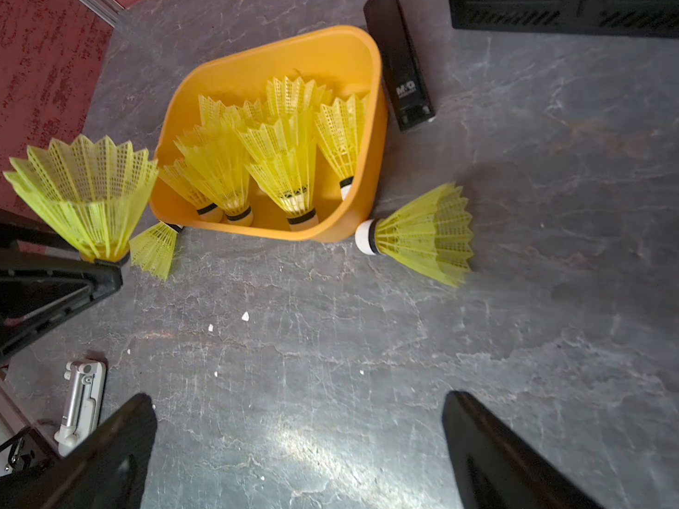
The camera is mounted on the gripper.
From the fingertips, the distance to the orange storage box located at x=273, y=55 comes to 11.1 inches.
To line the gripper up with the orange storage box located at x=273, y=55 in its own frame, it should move 1.0 inches to the left and 3.9 inches up.
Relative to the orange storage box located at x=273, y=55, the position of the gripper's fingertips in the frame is lower.
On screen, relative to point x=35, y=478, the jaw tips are higher.
